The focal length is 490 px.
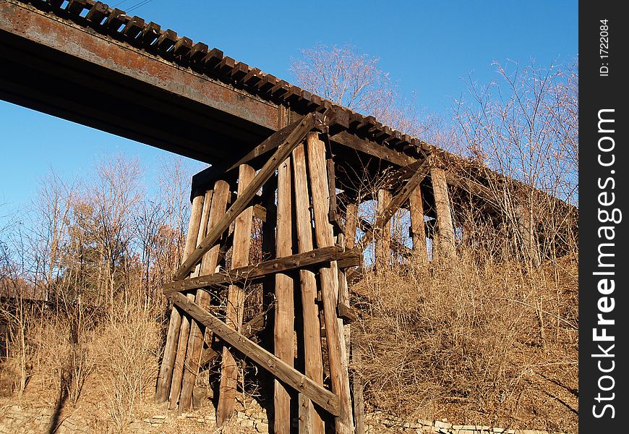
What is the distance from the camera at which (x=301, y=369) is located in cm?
518

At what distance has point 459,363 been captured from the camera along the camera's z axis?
503 cm

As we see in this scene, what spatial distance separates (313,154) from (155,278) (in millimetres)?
8772

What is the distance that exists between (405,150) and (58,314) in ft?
25.5

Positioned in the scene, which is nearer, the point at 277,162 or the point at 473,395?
the point at 473,395

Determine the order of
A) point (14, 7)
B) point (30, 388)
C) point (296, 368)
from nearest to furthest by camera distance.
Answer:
point (14, 7)
point (296, 368)
point (30, 388)

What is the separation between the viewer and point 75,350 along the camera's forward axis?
26.6 ft

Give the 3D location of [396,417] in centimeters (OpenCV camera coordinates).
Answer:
(83, 201, 495)

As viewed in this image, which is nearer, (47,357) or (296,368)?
(296,368)

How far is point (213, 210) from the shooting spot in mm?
6906

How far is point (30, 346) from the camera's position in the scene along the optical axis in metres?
9.38

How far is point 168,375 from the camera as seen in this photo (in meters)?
6.45

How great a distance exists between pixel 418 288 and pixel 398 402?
4.21ft

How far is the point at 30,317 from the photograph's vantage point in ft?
32.2

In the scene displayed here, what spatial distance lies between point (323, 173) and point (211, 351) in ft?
8.74

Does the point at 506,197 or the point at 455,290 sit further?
the point at 506,197

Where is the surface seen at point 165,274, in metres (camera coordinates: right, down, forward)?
(-3.98, 1.53, 13.11)

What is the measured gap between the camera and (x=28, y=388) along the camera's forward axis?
27.8 ft

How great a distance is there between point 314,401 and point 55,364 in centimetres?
547

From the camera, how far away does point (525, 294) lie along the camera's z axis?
578 cm

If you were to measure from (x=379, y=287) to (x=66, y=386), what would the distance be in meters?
5.21

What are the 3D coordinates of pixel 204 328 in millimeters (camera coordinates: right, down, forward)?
(-1416, 1434, 6363)

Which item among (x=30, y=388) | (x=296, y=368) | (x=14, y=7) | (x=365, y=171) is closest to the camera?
(x=14, y=7)
